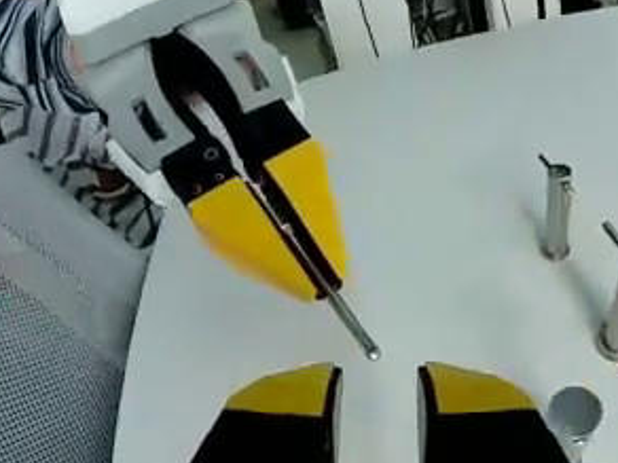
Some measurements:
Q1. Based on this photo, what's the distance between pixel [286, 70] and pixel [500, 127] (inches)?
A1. about 10.3 inches

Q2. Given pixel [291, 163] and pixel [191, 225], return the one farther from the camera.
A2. pixel [191, 225]

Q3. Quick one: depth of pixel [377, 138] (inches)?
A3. about 15.9 inches

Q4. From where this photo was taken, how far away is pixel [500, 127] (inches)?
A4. about 14.1 inches

